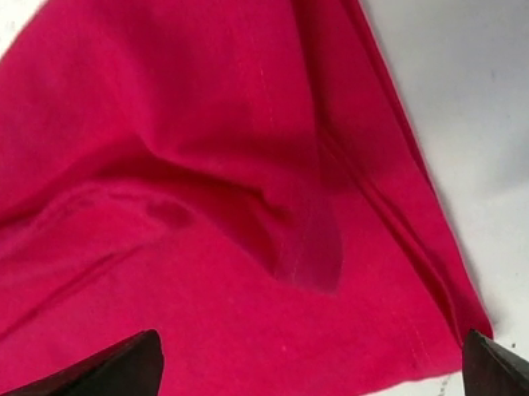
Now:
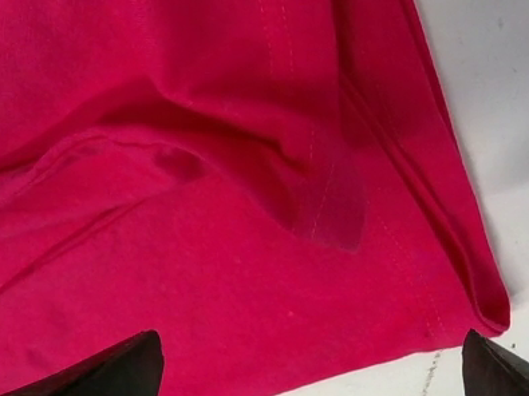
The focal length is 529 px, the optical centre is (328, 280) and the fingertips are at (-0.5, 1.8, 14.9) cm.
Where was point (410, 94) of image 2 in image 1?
[384, 143]
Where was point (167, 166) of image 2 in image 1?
[158, 215]
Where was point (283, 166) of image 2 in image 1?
[265, 214]
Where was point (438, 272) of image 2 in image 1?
[425, 305]
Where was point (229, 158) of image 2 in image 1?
[220, 208]
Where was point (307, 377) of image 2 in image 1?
out of view
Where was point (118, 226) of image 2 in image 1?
[116, 271]
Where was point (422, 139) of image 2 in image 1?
[398, 183]
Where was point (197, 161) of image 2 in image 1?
[185, 211]
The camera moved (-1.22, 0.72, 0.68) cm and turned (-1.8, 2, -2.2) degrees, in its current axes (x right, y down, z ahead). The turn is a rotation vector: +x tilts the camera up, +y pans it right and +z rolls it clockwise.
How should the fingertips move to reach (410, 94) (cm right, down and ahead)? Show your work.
Same point in image 1: (384, 143)
Lens distortion: small
Corrected for the turn = (384, 143) rotated by (1.8, -2, 2.2) degrees = (371, 128)
Parallax in x = 371 - 410 = -39 px
Pixels from centre = 371 - 328 = 43 px
Depth = (focal length * move right - pixels from centre * move ahead) / parallax = (529 * (-1.22) - 43 * 0.68) / (-39) = (-645.38 - 29.24) / (-39) = -674.62 / (-39) = 17.3 cm
Right of the camera = (x - centre x) * depth / focal length = (410 - 328) * 17.3 / 529 = 2.7 cm
Down from the camera = (y - centre y) * depth / focal length = (94 - 280) * 17.3 / 529 = -6.1 cm
Offset = (right, down, depth) - fingertips = (2.7, -6.1, 17.3) - (-0.5, 1.8, 14.9) = (3.2, -7.9, 2.4) cm
Would closing now pinch that exact spot? no
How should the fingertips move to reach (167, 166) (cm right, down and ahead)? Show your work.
Same point in image 1: (158, 215)
Lens distortion: small
Corrected for the turn = (158, 215) rotated by (1.8, -2, 2.2) degrees = (140, 190)
Parallax in x = 140 - 167 = -27 px
Pixels from centre = 140 - 328 = -188 px
Depth = (focal length * move right - pixels from centre * move ahead) / parallax = (529 * (-1.22) - (-188) * 0.68) / (-27) = (-645.38 - (-127.84)) / (-27) = -517.54 / (-27) = 19.2 cm
Right of the camera = (x - centre x) * depth / focal length = (167 - 328) * 19.2 / 529 = -5.8 cm
Down from the camera = (y - centre y) * depth / focal length = (166 - 280) * 19.2 / 529 = -4.1 cm
Offset = (right, down, depth) - fingertips = (-5.8, -4.1, 19.2) - (-0.5, 1.8, 14.9) = (-5.3, -5.9, 4.3) cm
Would closing now pinch that exact spot? no
